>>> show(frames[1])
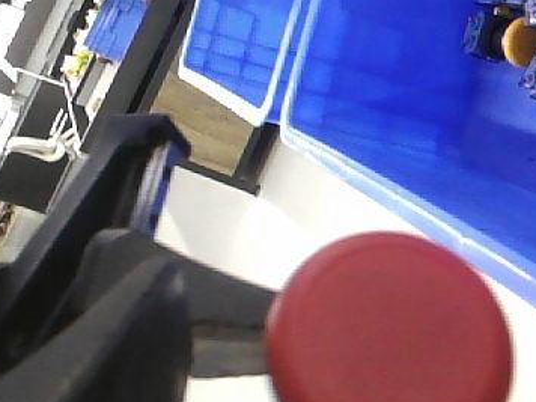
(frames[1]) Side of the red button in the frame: right.
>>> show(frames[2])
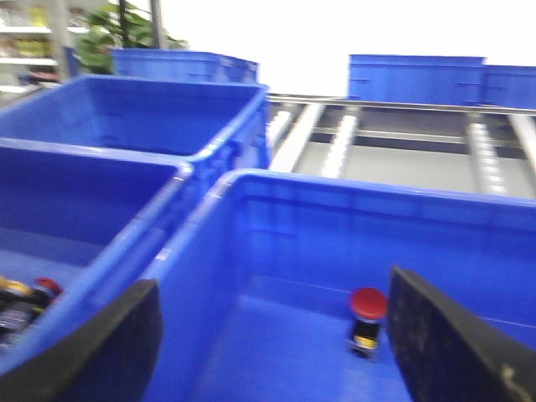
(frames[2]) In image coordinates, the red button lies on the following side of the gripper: right.
